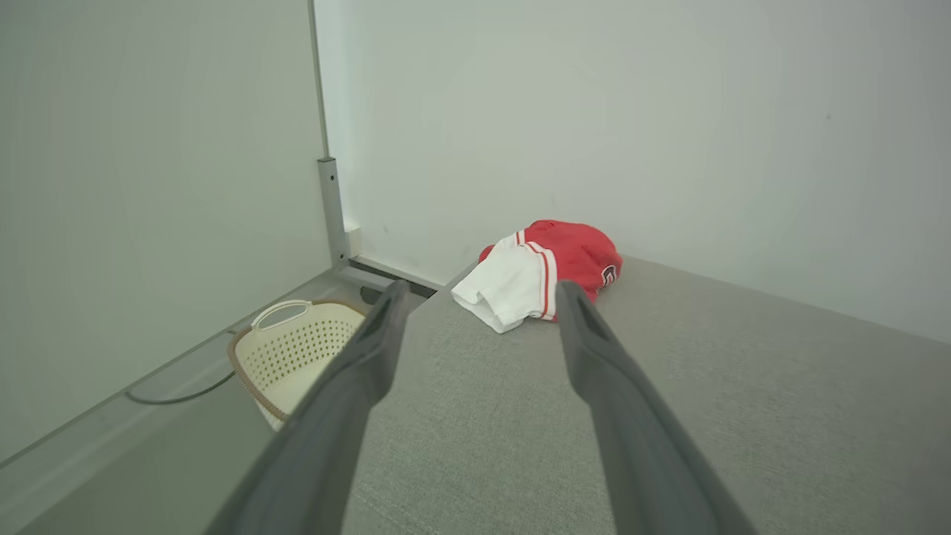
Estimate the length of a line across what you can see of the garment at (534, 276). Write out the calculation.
Real span ≈ 18.7 cm
Edge pixels: (469, 310), (609, 238)
Span in the image = √((609 - 469)² + (310 - 238)²) = 157 px
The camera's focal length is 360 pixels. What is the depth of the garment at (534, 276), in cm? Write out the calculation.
Distance from the camera = focal length · real span / span in the image = 360 · 18.7 / 157 = 42.9 cm
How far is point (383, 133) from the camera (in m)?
0.894
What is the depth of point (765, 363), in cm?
35.0
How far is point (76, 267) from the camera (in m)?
0.533
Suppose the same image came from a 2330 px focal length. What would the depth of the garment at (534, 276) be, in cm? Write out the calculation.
Distance from the camera = focal length · real span / span in the image = 2330 · 18.7 / 157 = 277.5 cm
